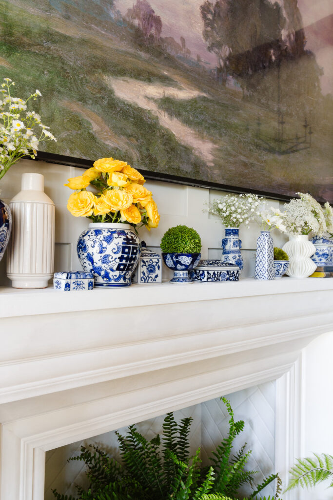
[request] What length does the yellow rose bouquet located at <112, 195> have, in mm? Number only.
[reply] 258
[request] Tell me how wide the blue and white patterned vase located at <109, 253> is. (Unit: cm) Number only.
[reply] 17
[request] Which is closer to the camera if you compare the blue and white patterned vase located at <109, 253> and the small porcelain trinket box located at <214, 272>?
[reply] blue and white patterned vase
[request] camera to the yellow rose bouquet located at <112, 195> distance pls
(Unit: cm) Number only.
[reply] 111
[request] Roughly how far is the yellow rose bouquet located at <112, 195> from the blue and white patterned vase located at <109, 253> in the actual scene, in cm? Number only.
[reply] 16
